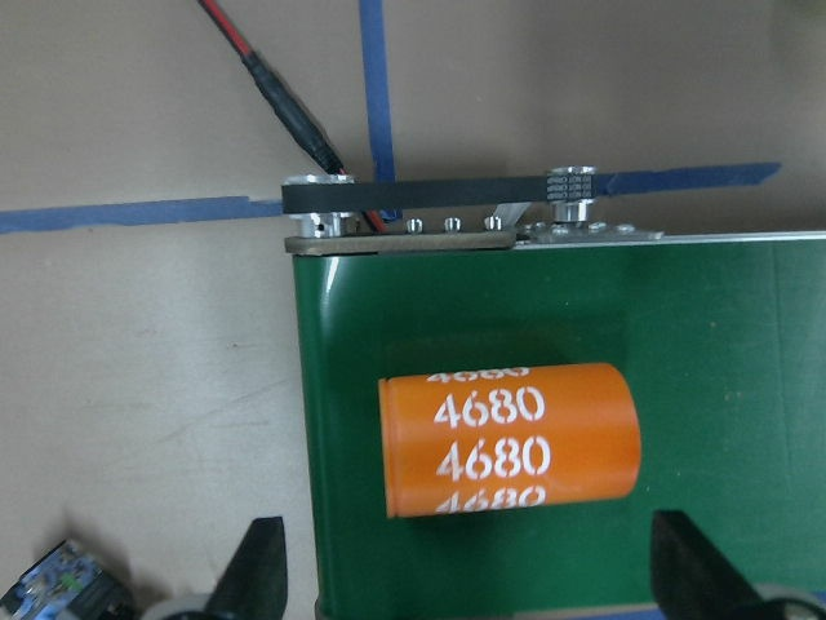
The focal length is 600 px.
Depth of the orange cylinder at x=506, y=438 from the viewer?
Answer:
Roughly 18.6 centimetres.
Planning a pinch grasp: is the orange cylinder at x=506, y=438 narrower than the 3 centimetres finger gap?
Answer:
No.
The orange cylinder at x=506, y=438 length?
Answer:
Roughly 8.2 centimetres.
